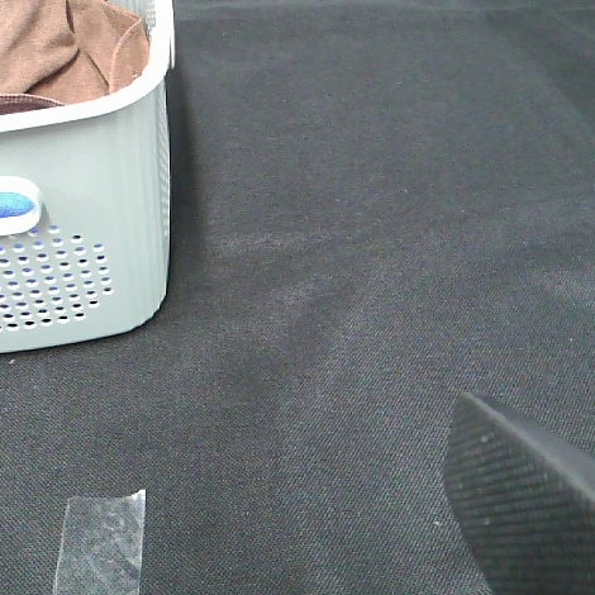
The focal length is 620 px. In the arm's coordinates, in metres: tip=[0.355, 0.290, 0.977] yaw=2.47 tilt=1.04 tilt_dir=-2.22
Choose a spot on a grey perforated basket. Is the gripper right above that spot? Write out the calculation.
Grey perforated basket: at (8, 280)
Where the gripper would land: below the image
Gap right in the image ≈ -0.119 m
Gap up in the image ≈ 0.167 m
Image right, in the arm's axes = (cos(yaw), sin(yaw)) = (cos(2.47), sin(2.47)) = (-0.783, 0.622)
Image up, in the arm's axes = (-sin(yaw), cos(yaw)) = (-0.622, -0.783)
Move = gap right × image right + gap up × image up = -0.119 × (-0.783, 0.622) + 0.167 × (-0.622, -0.783) = (-0.011, -0.205) m
Goal = tip + move = (0.355, 0.290) + (-0.011, -0.205) = (0.344, 0.085) m
Length of the move = √((-0.011)² + (-0.205)²) = 0.205 m
Lined up (within 0.02 m)? 0.205 ≥ 0.02, so no
